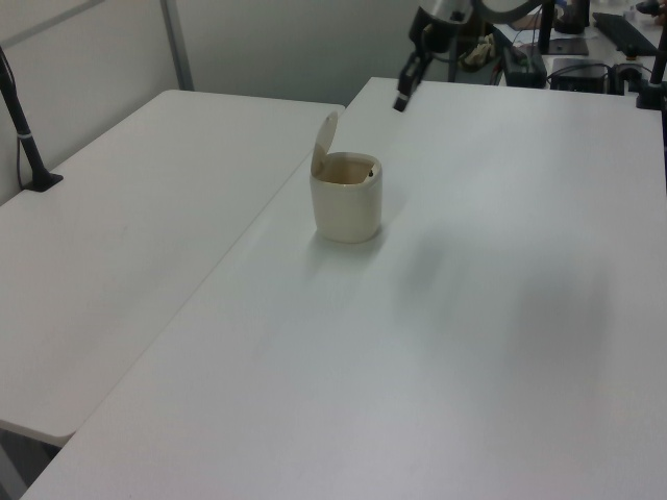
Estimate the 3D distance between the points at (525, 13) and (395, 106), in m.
0.316
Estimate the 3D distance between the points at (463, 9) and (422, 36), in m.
0.075
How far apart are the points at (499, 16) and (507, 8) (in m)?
0.016
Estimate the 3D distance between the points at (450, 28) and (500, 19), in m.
0.144
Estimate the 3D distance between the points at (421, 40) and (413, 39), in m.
0.016
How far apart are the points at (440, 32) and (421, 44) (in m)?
0.035
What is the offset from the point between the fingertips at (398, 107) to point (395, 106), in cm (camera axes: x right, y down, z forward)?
-0.6, -0.1, -0.6
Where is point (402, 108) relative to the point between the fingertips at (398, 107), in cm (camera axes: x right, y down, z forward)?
0.6, 0.4, -0.9
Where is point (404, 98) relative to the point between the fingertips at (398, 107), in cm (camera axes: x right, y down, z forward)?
0.8, -1.0, -2.9
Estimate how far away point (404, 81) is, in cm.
105.4
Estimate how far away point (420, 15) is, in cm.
100.8
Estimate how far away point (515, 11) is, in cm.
85.7
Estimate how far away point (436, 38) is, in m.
1.010
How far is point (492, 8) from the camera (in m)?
0.861
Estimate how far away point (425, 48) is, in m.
1.023
